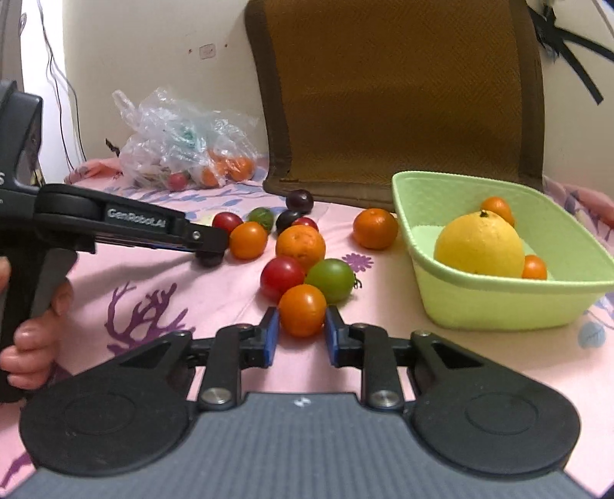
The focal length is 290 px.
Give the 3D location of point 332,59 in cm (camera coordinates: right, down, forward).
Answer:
(4.0, -23.6, 30.4)

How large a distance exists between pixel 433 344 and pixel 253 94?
418 mm

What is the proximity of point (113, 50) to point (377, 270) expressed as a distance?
691 mm

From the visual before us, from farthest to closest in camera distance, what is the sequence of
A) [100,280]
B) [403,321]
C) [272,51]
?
[272,51], [100,280], [403,321]

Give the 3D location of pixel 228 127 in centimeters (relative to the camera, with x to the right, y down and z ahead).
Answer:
(-11.4, -18.7, 41.0)

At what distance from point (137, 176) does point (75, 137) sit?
49.4cm

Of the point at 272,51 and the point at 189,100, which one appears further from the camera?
the point at 189,100

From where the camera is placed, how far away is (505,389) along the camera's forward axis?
1.88 inches

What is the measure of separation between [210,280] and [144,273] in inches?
2.68

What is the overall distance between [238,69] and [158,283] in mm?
341

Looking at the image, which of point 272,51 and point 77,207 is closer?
point 77,207

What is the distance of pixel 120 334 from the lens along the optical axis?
6.41 inches

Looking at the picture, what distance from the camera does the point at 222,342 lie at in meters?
0.09

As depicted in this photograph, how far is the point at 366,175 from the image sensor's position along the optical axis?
35.3 centimetres

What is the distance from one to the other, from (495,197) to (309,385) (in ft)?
0.77

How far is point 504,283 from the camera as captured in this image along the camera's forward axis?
0.11m

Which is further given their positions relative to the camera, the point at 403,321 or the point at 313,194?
the point at 313,194

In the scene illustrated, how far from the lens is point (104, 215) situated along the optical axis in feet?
0.36

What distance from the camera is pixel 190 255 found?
242 mm

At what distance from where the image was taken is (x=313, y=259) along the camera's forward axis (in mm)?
197

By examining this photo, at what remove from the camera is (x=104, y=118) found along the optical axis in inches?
21.06

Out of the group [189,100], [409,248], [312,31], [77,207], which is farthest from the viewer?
[189,100]

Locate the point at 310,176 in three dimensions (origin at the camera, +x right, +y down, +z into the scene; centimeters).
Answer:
(1.2, -9.7, 38.5)
